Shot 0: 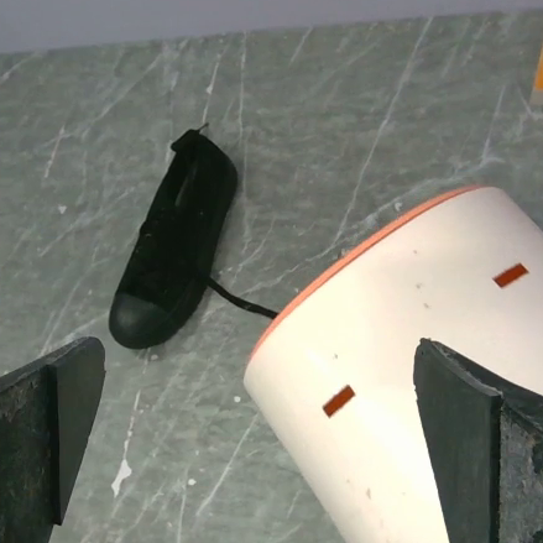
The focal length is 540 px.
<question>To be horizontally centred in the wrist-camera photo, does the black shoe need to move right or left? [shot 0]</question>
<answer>right</answer>
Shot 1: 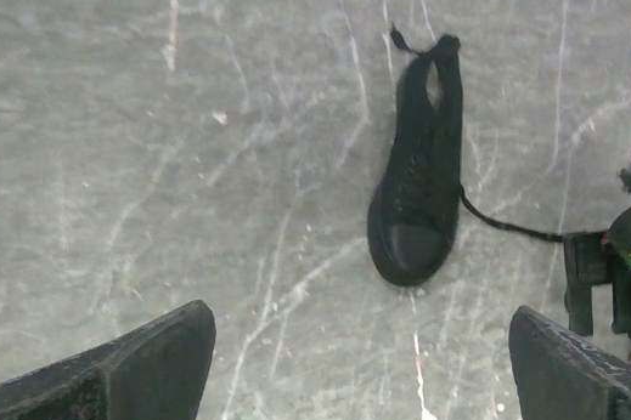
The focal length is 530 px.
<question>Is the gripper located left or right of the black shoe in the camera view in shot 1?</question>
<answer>left</answer>
